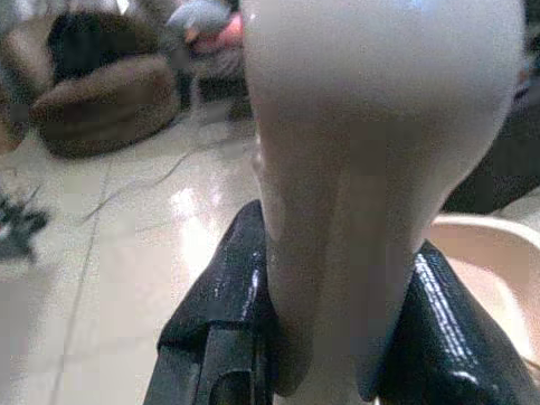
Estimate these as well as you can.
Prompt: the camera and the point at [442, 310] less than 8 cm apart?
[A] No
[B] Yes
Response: B

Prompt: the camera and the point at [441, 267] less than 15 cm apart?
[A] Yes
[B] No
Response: A

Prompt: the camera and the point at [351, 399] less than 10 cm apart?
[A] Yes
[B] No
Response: A

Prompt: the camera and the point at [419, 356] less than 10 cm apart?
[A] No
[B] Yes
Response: B

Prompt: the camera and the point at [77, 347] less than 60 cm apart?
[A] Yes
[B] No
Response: B

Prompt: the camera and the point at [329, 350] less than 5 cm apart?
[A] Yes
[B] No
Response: B

